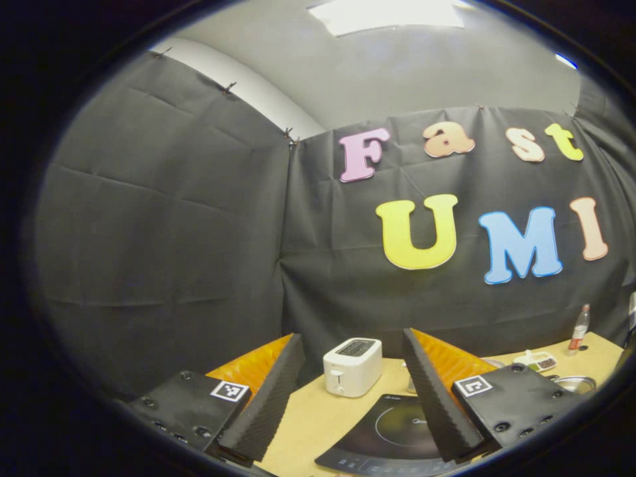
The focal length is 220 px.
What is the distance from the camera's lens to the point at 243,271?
90.2cm

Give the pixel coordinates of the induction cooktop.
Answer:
(393, 431)

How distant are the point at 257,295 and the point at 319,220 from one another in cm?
53.0

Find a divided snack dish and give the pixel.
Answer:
(537, 360)

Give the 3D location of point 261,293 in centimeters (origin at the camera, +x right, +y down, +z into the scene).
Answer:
(-27.4, 29.4, 95.2)

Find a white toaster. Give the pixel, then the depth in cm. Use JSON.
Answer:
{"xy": [352, 365], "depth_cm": 49.3}

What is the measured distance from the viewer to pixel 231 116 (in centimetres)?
92.4

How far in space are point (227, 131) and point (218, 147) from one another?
13.7cm

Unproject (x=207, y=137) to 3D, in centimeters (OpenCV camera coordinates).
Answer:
(-54.4, -53.7, 80.4)

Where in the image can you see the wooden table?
[318, 421]

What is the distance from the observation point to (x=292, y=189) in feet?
4.041

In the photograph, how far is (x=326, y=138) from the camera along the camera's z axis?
1251mm

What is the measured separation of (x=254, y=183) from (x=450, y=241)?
0.989 meters

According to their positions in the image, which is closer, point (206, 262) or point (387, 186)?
point (206, 262)

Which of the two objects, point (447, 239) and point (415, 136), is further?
point (415, 136)

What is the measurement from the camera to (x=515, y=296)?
532 millimetres

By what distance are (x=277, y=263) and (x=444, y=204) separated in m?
0.874

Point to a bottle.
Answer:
(579, 329)

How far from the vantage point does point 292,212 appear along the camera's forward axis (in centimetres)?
117.7

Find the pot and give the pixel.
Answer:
(574, 382)

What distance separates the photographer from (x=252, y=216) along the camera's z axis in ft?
3.314

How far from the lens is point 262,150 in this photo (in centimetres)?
113.5

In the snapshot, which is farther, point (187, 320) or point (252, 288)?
point (252, 288)
